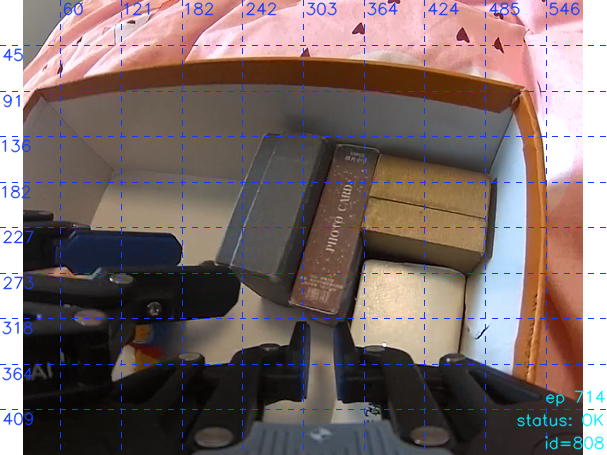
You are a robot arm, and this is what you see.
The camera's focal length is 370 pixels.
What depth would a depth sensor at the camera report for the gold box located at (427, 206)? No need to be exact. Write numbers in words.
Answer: seventeen centimetres
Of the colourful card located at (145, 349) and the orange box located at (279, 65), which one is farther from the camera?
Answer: the colourful card
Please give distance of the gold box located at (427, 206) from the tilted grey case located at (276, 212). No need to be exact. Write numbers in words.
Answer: seven centimetres
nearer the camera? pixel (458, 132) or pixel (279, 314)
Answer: pixel (458, 132)
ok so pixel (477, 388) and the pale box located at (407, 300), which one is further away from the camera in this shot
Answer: the pale box located at (407, 300)
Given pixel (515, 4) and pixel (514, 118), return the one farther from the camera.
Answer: pixel (515, 4)
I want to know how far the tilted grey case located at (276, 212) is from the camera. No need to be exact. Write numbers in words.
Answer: sixteen centimetres
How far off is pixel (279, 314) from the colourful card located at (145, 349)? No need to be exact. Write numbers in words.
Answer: eight centimetres
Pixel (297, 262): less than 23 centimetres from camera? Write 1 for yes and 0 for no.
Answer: 1
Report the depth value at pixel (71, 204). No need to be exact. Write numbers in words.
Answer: twenty-six centimetres
